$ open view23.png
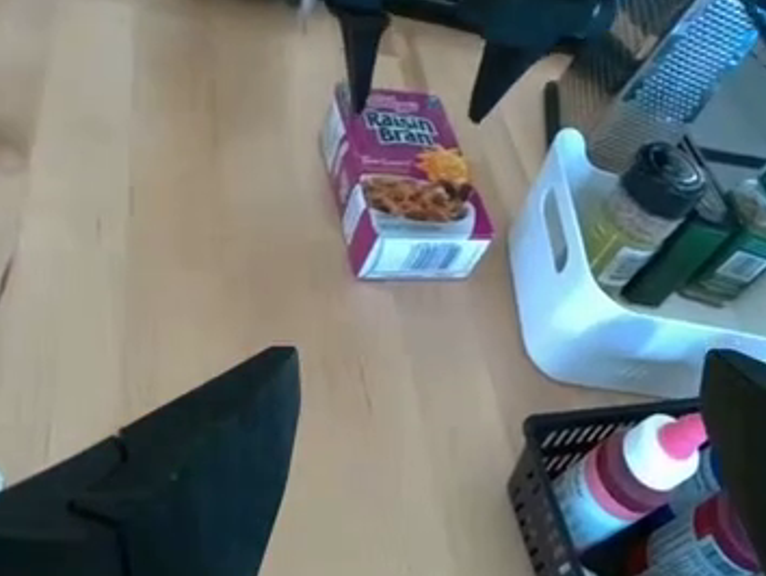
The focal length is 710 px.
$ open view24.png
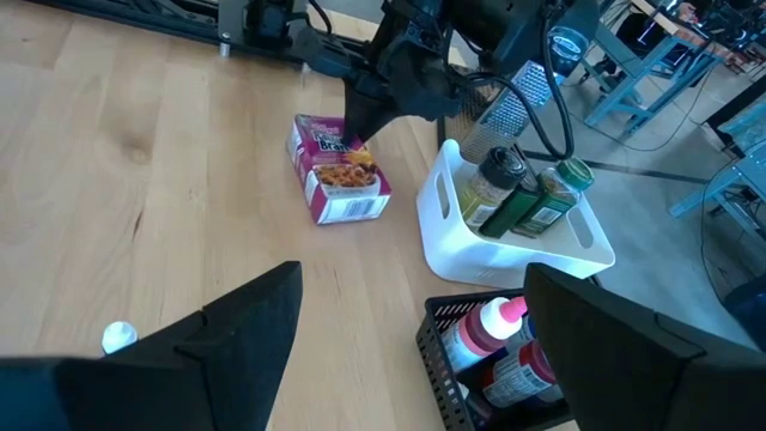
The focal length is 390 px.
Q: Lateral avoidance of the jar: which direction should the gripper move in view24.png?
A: left
